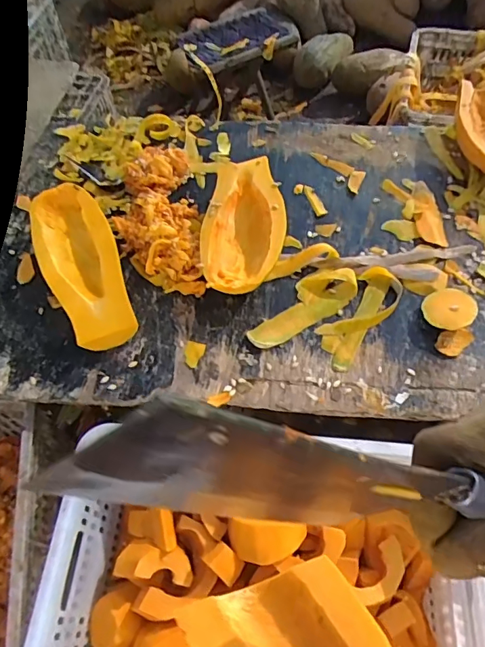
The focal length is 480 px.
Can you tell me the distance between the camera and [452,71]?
1.35 metres

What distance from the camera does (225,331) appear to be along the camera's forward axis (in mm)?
723

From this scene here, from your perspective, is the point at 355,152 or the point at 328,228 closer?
the point at 328,228

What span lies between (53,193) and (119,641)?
66.3 centimetres

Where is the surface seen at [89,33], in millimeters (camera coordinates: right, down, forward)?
(-543, -1025, 1715)

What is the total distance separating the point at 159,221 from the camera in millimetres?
793

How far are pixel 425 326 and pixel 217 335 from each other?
12.10 inches

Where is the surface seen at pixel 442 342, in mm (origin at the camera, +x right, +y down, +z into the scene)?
(289, 28, 700)

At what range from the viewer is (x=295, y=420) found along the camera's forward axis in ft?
2.17

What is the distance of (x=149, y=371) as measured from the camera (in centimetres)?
69.6

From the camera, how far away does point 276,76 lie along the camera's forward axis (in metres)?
1.58

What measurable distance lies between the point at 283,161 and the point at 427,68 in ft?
2.39

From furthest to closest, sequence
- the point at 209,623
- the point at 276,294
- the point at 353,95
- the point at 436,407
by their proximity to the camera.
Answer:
the point at 353,95
the point at 276,294
the point at 436,407
the point at 209,623

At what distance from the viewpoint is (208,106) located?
1.37 meters

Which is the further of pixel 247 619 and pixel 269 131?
pixel 269 131

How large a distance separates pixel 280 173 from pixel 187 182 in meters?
0.18

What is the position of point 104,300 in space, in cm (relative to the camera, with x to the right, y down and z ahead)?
(-20.1, -3.4, 70.6)

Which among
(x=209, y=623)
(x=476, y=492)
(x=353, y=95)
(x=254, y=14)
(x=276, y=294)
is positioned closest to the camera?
(x=476, y=492)

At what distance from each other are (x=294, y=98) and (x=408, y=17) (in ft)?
2.06

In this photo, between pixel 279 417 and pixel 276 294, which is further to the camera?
pixel 276 294

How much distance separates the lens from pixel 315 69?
149.0cm

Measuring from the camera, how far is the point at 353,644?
0.34m

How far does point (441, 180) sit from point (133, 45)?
1.29m
